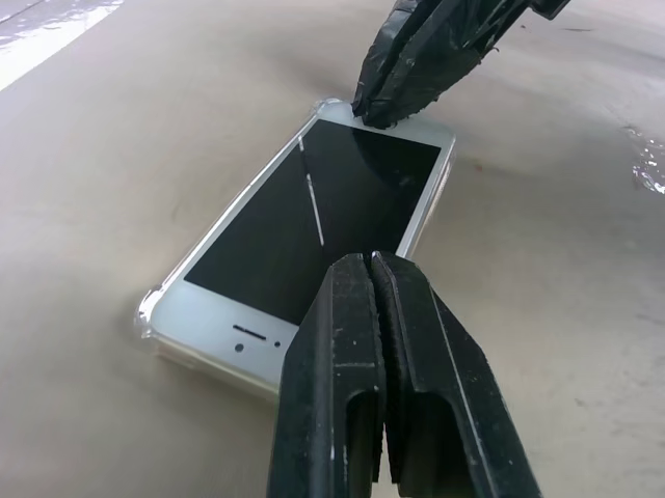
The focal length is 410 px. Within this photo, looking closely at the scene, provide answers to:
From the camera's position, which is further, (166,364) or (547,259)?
(547,259)

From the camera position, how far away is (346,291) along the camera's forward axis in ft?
0.24

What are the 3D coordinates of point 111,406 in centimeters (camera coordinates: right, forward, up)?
(-5.1, 9.4, -3.6)

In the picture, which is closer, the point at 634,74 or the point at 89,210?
the point at 89,210

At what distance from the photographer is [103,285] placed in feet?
0.37

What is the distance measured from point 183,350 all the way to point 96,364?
23 millimetres

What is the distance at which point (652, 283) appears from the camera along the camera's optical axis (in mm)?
133

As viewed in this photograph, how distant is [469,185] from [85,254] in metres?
0.13

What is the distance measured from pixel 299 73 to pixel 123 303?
0.13m

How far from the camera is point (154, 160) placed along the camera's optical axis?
5.79 inches

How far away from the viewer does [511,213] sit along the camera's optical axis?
5.79 inches

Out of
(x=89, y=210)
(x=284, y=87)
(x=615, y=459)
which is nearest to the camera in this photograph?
(x=615, y=459)

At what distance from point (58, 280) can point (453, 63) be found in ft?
0.46

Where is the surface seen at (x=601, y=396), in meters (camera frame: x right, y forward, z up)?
(0.071, 0.107, -0.039)

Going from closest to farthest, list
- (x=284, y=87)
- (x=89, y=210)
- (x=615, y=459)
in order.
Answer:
1. (x=615, y=459)
2. (x=89, y=210)
3. (x=284, y=87)

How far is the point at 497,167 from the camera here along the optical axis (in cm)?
16.2

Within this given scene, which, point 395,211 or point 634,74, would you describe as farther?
point 634,74

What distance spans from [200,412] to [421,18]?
0.445 feet

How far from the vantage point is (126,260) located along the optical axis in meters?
0.12

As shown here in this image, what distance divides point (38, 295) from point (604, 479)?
14.9 cm

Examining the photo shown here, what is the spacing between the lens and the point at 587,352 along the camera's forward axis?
0.376ft

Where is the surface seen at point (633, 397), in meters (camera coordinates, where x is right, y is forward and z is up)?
(0.080, 0.107, -0.039)

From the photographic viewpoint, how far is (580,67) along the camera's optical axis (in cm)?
22.6
